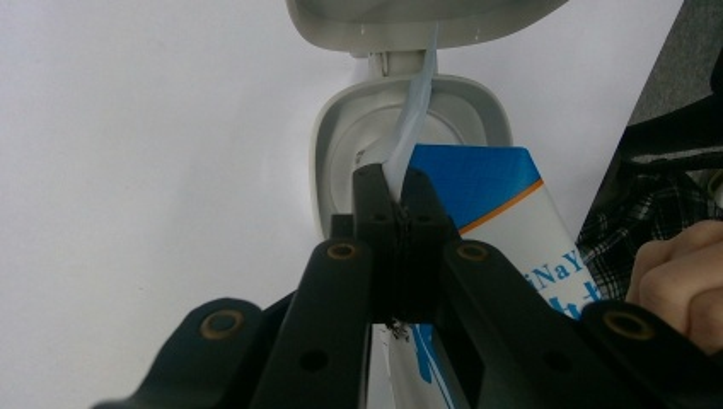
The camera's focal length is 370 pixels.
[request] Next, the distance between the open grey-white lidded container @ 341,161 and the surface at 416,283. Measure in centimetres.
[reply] 6.8cm
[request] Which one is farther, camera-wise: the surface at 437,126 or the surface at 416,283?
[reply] the surface at 437,126
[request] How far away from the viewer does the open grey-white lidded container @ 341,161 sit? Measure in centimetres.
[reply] 14.2cm
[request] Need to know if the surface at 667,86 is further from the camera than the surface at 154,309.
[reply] yes
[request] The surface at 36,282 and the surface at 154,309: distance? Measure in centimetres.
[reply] 6.8cm
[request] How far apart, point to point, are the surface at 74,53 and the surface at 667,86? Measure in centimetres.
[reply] 126.4cm
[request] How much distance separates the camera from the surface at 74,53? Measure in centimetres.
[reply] 20.7cm
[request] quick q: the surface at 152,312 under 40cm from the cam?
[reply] yes
